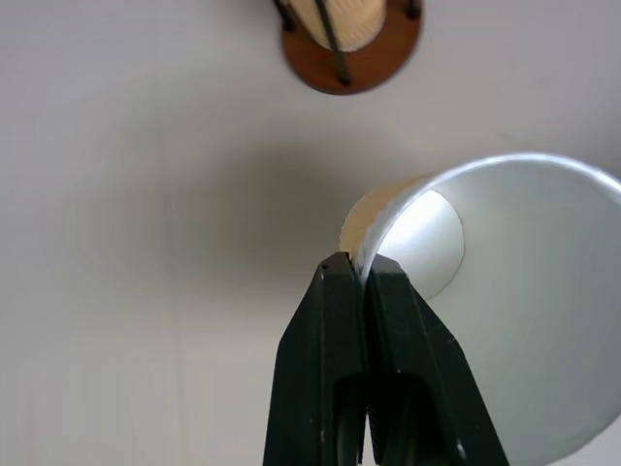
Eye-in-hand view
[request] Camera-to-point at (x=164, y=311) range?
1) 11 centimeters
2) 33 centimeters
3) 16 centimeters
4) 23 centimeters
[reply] 2) 33 centimeters
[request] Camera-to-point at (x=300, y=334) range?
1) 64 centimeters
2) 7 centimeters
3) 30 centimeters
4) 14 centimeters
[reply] 2) 7 centimeters
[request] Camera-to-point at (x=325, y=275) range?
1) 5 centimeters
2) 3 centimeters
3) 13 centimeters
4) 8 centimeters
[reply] 4) 8 centimeters
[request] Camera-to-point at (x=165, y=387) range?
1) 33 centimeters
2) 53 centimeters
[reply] 1) 33 centimeters
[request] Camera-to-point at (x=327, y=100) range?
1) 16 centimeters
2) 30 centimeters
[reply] 2) 30 centimeters
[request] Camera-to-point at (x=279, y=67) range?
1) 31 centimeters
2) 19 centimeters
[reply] 1) 31 centimeters
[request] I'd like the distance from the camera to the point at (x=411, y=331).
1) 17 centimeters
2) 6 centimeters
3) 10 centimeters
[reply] 2) 6 centimeters
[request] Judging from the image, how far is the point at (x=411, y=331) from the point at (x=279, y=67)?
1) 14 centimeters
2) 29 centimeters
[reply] 2) 29 centimeters
